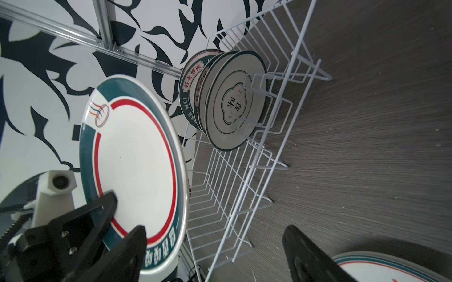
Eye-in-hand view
How much farther forward along the gripper's pointing direction is the white teal-lined plate at (132, 162) than the fingertips, in mm?
=> 73
Side offset from my fingertips to the white teal-lined plate at (132, 162), in mm? Use signs: + is left.
=> 88
